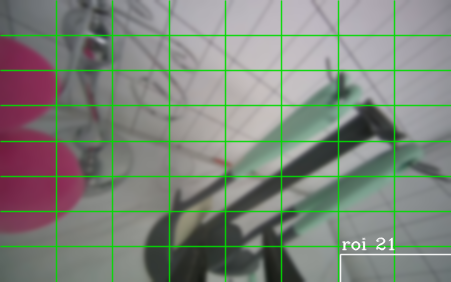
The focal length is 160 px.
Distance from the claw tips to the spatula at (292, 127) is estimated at 3 inches.
